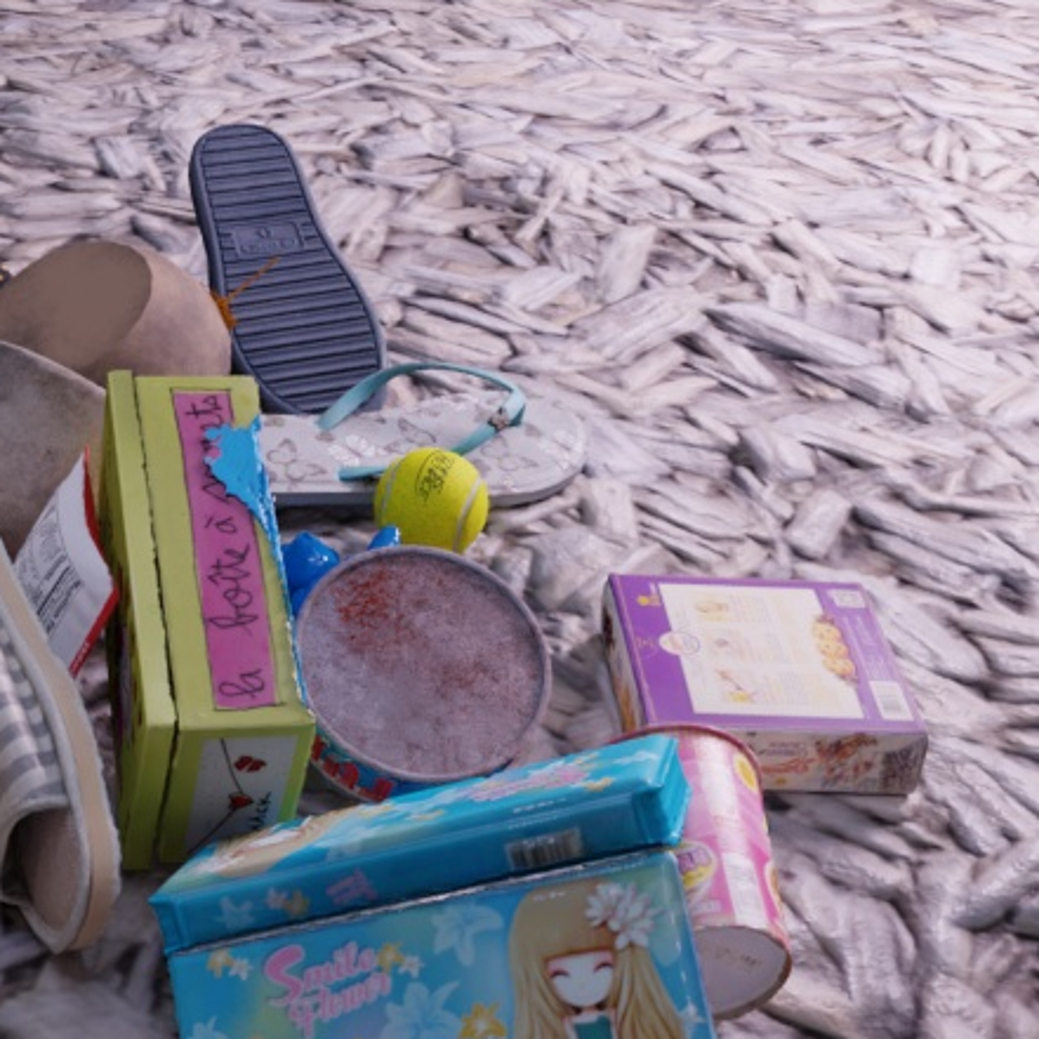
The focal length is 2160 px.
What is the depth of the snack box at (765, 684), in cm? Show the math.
Edge pixels: (610, 682), (909, 692)
True size ≈ 15.8 cm
Size in pixels = √((909 - 610)² + (692 - 682)²) = 299 px
Distance = focal length × true size / size in pixels = 2160 × 15.8 / 299 = 114.1 cm
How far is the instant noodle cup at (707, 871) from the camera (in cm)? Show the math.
Edge pixels: (683, 724), (765, 1003)
True size ≈ 13.0 cm
Size in pixels = √((765 - 683)² + (1003 - 724)²) = 291 px
Distance = focal length × true size / size in pixels = 2160 × 13.0 / 291 = 96.5 cm
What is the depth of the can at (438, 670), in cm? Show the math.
Edge pixels: (383, 544), (383, 799)
True size ≈ 12.7 cm
Size in pixels = 799 - 544 = 255 px
Distance = focal length × true size / size in pixels = 2160 × 12.7 / 255 = 107.6 cm
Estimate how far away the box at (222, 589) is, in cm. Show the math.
Edge pixels: (178, 375), (194, 853)
True size ≈ 23.1 cm
Size in pixels = √((194 - 178)² + (853 - 375)²) = 478 px
Distance = focal length × true size / size in pixels = 2160 × 23.1 / 478 = 104.4 cm
